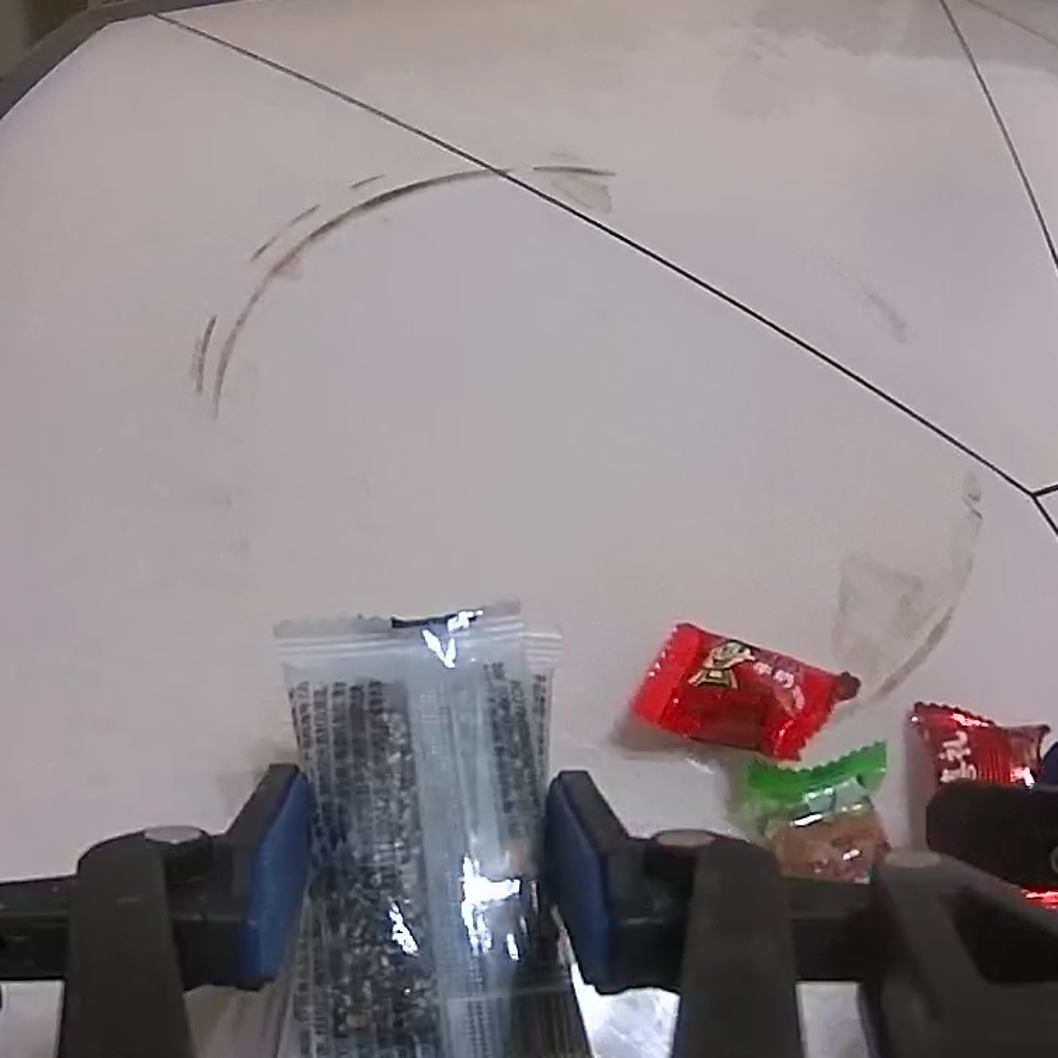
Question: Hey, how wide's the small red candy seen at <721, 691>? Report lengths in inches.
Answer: Roughly 0.8 inches

